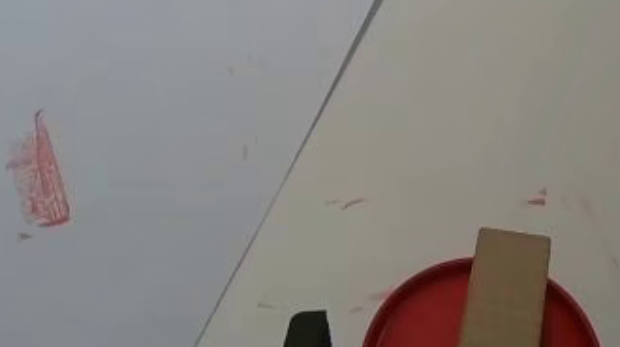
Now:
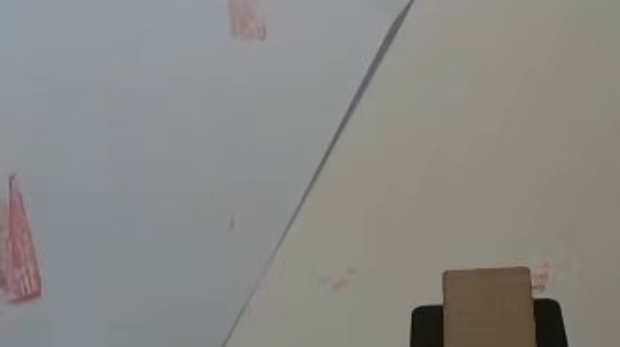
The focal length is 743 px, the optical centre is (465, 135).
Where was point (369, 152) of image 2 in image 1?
[373, 84]
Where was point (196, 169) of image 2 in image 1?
[208, 104]
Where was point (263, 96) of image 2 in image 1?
[271, 35]
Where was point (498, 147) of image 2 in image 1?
[499, 76]
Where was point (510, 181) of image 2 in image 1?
[510, 107]
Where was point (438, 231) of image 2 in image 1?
[442, 155]
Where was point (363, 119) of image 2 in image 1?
[367, 53]
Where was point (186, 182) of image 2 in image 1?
[200, 116]
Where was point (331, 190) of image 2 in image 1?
[338, 120]
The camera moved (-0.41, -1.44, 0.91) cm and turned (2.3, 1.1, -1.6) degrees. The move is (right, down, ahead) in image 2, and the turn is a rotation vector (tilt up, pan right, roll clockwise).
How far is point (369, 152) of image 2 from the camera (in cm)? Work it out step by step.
Match in image 1: (373, 84)
Lens distortion: small
Without the rotation = (373, 84) rotated by (-2.3, -1.1, 1.6) degrees = (360, 111)
Parallax in y = 111 - 152 = -41 px
Pixels from centre = 111 - 135 = -24 px
Depth = (focal length × move down - pixels from centre × move ahead) / parallax = (743 × (-1.44) - (-24) × 0.91) / (-41) = (-1069.92 - (-21.84)) / (-41) = -1048.08 / (-41) = 25.6 cm
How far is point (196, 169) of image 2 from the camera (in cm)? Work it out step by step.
Match in image 1: (208, 104)
Lens distortion: small
Without the rotation = (208, 104) rotated by (-2.3, -1.1, 1.6) degrees = (193, 126)
Parallax in y = 126 - 169 = -43 px
Pixels from centre = 126 - 135 = -9 px
Depth = (focal length × move down - pixels from centre × move ahead) / parallax = (743 × (-1.44) - (-9) × 0.91) / (-43) = (-1069.92 - (-8.19)) / (-43) = -1061.73 / (-43) = 24.7 cm
